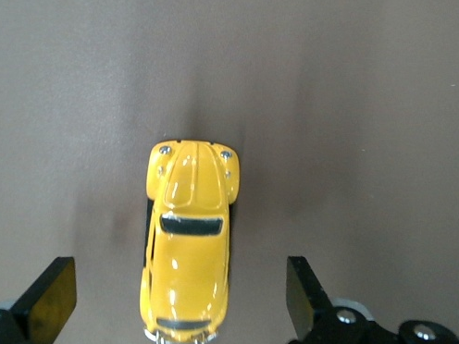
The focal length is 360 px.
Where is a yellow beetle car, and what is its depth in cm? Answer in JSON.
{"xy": [192, 177], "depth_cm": 17.5}
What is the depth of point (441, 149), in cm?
20.6
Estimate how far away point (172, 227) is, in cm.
16.8
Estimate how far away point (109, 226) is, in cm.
19.5
